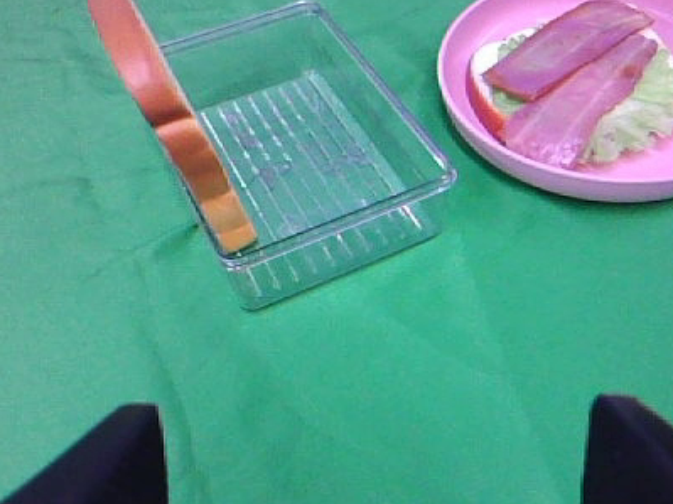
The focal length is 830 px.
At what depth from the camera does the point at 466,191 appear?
0.493 m

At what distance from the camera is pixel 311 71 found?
1.864ft

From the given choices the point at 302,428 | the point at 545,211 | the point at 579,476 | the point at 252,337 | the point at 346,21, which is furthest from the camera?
the point at 346,21

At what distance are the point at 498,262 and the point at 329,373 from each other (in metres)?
0.115

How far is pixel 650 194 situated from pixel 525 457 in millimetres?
172

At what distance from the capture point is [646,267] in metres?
0.446

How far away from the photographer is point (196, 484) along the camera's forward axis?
38.6cm

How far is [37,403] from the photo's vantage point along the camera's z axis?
16.57 inches

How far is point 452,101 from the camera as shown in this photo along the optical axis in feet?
1.639

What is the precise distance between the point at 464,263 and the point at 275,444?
0.144 m

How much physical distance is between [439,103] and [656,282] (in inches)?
7.35

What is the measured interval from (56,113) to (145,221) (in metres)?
0.128

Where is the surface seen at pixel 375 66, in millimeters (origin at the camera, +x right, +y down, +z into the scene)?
(27, -129, 576)

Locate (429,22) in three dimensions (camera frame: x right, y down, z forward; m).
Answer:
(0.068, -0.168, 0.606)

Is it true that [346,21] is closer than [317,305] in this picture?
No

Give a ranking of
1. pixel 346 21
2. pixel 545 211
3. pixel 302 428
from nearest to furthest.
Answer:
1. pixel 302 428
2. pixel 545 211
3. pixel 346 21

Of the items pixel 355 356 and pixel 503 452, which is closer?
pixel 503 452

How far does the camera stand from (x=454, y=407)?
401 mm

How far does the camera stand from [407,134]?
0.470 metres

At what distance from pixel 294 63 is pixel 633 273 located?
0.265 meters

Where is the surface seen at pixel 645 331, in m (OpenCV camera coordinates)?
(0.158, 0.040, 0.421)

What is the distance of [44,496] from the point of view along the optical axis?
91 millimetres

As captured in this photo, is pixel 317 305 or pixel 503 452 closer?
pixel 503 452
